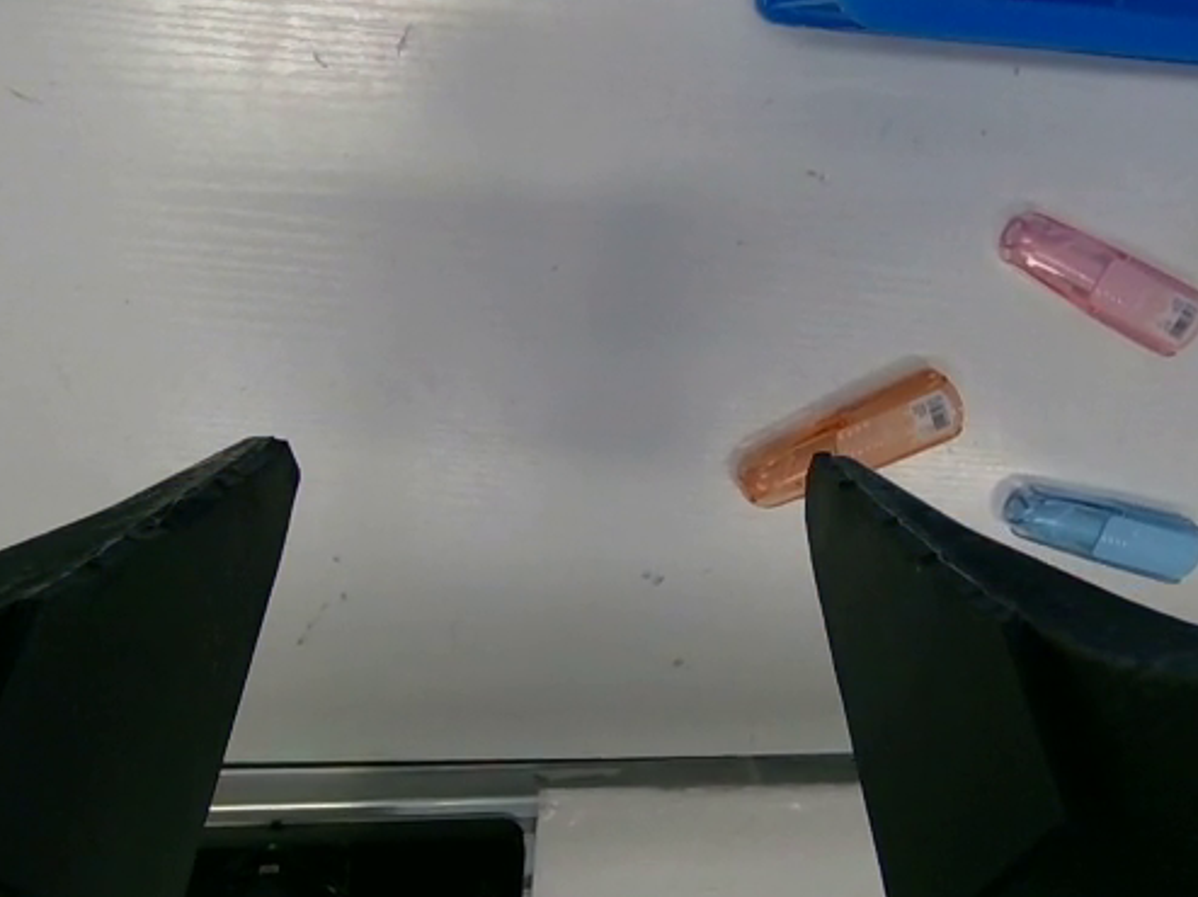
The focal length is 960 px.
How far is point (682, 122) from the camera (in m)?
0.314
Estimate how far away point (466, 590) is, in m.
0.356
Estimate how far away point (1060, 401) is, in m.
0.364
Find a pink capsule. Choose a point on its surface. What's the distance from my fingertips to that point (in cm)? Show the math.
Where the fingertips would meet: at (542, 467), depth ≈ 14.9 cm
Pink capsule: at (1141, 301), depth ≈ 34.2 cm
Forward = object depth - fingertip depth = 34.2 - 14.9 = 19.3 cm
Right of the fingertips ≈ 20.9 cm
Down from the fingertips ≈ -3.8 cm
Distance = sqrt(forward^2 + right^2 + down^2) = sqrt(19.3^2 + 20.9^2 + (-3.8)^2) = 28.7 cm
